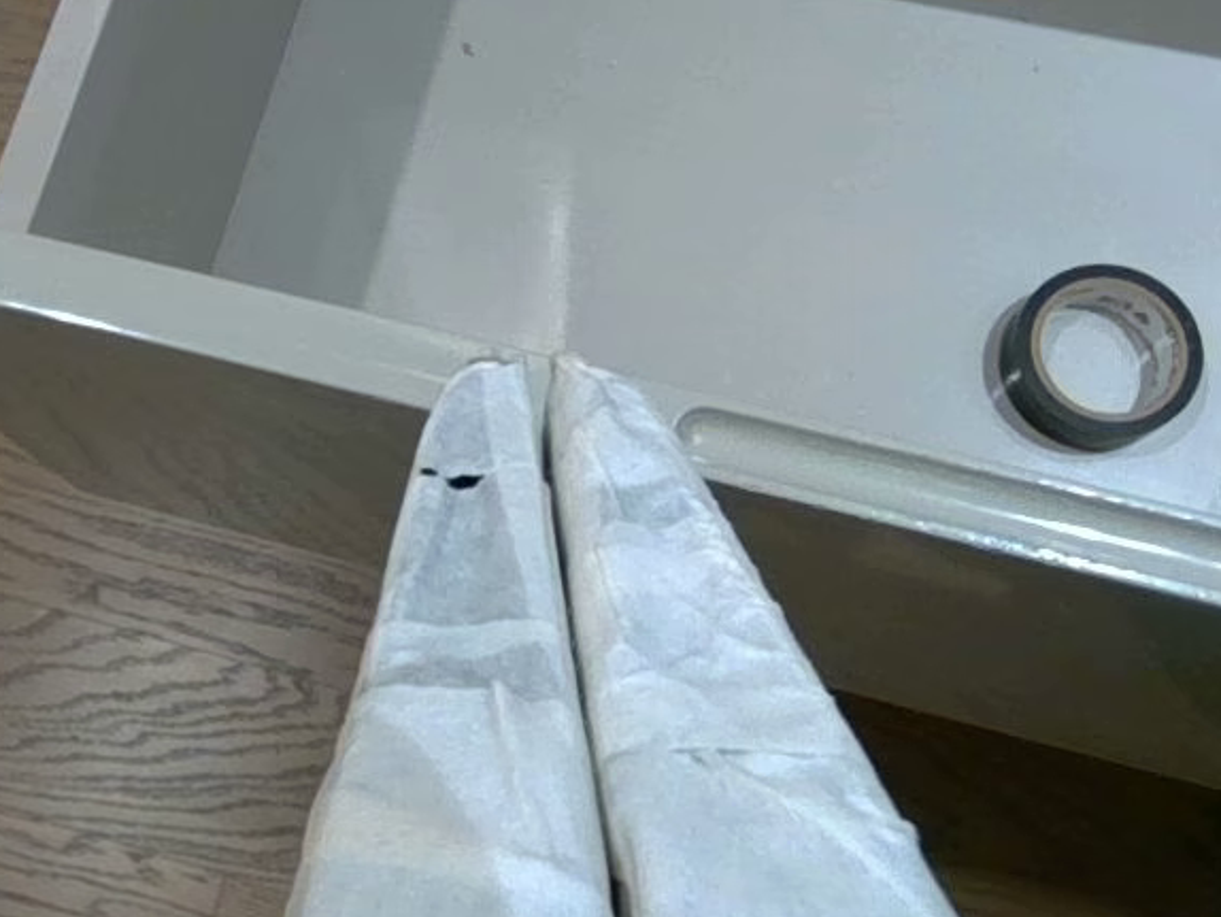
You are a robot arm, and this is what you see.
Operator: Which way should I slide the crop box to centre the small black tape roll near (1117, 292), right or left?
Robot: right
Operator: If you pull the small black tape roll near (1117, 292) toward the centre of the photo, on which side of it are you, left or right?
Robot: left
